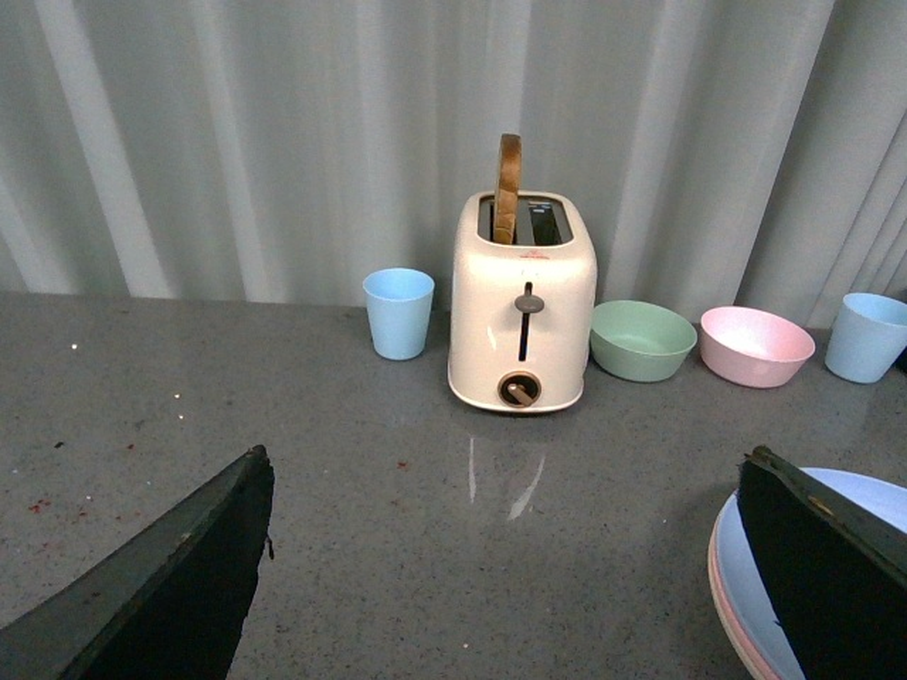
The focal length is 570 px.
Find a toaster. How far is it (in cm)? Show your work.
Position in the image: (525, 293)
Edges: (452, 298), (593, 305)
Size in the image = √((593 − 452)² + (305 − 298)²) = 141 px
Physical size ≈ 12.5 cm
Distance = focal length × physical size / size in the image = 570 × 12.5 / 141 = 50.5 cm
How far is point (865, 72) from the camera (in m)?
0.562
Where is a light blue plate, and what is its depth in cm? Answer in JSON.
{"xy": [880, 496], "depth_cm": 42.0}
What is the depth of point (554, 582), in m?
0.402
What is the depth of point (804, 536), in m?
0.083
